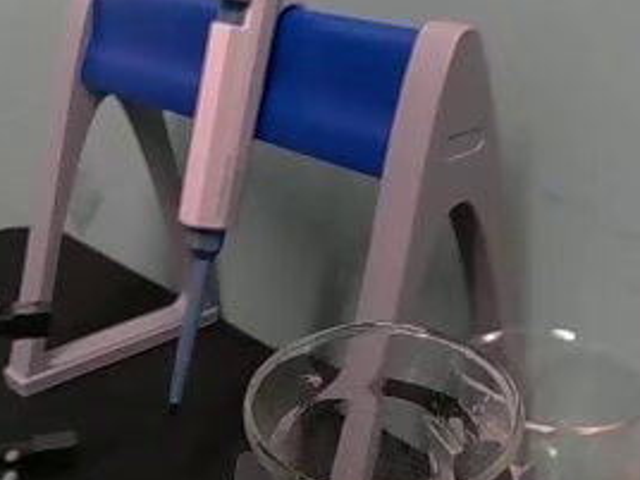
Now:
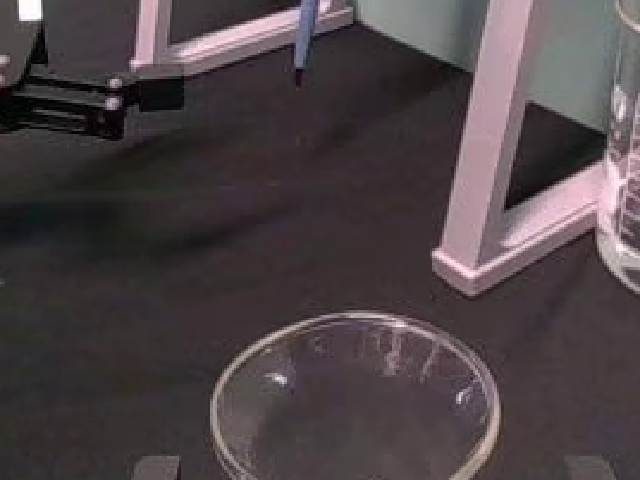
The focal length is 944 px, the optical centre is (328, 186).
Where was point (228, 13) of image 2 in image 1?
[100, 314]
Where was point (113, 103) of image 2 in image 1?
[9, 478]
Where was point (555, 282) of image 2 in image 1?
out of view
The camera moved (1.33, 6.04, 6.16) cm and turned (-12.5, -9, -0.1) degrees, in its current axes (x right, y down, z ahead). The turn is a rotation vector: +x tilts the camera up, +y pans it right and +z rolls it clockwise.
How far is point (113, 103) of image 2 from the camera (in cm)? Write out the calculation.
Match in image 1: (9, 478)
Lens distortion: small
Corrected for the turn = (9, 478) rotated by (12.5, 9, 0.1) degrees = (177, 256)
Parallax in y = 256 - 103 = 153 px
Pixels from centre = 256 - 186 = 70 px
Depth = (focal length × move down - pixels from centre × move ahead) / parallax = (944 × 6.04 - 70 × 6.16) / 153 = (5701.76 - 431.2) / 153 = 5270.56 / 153 = 34.4 cm
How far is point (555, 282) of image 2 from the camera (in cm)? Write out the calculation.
Match in image 1: out of view, so can't triangulate
Depth ≈ 40.8 cm
